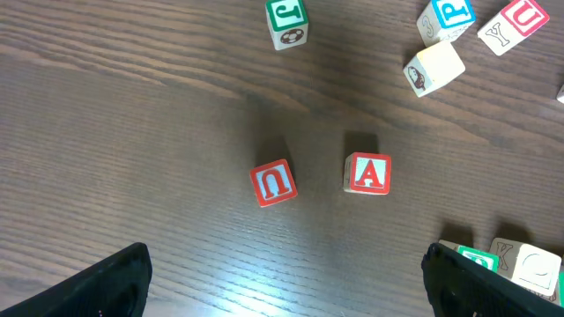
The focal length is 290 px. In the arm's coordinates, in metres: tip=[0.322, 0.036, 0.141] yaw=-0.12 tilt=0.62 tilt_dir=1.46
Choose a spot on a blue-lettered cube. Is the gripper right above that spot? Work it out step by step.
Blue-lettered cube: pixel (447, 18)
Going straight down, the gripper lands at: (283, 227)
Error right in the picture ~ 0.132 m
Error up in the picture ~ 0.171 m
Picture right, in the arm's axes = (cos(yaw), sin(yaw)) = (cos(-0.12), sin(-0.12)) = (0.993, -0.120)
Picture up, in the arm's axes = (-sin(yaw), cos(yaw)) = (0.120, 0.993)
Move = error right * picture right + error up * picture up = 0.132 * (0.993, -0.120) + 0.171 * (0.120, 0.993) = (0.152, 0.154) m
Goal = tip + move = (0.322, 0.036) + (0.152, 0.154) = (0.474, 0.190) m
Distance to move = sqrt(0.152**2 + 0.154**2) = 0.216 m
Lined up (within 0.02 m)? 0.216 >= 0.02, so no
